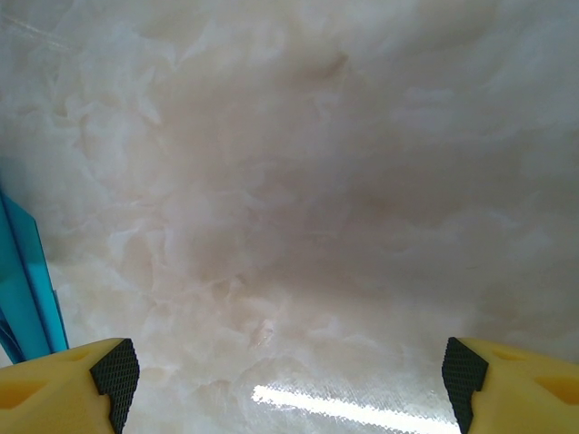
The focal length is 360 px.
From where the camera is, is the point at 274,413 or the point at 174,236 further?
the point at 174,236

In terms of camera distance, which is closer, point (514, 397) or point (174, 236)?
point (514, 397)

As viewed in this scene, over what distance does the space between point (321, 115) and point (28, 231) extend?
190mm

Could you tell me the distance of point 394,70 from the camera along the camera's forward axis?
0.111 metres

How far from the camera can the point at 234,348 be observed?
5.53 inches

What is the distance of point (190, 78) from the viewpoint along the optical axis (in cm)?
14.9

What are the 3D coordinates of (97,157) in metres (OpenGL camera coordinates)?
(-0.096, 0.030, -0.177)

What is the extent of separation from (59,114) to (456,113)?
196mm

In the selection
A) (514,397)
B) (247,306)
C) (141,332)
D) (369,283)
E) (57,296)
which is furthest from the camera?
(57,296)

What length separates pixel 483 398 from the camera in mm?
76

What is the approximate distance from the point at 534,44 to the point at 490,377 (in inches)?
3.35

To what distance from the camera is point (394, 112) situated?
111 millimetres

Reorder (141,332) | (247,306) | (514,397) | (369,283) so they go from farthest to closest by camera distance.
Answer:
(141,332) → (247,306) → (369,283) → (514,397)

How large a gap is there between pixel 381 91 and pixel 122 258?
13.7 cm

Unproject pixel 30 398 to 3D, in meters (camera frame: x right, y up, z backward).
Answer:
(-0.048, -0.034, -0.065)

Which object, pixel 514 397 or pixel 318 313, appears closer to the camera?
pixel 514 397

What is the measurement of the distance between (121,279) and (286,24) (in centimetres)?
13.4

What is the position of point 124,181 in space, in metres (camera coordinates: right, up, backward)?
(-0.078, 0.017, -0.169)

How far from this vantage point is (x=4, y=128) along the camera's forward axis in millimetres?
218

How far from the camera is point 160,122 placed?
157 mm

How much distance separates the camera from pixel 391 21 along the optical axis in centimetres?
11.1

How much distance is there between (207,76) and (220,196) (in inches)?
1.93

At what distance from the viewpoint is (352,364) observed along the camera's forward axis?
118 millimetres
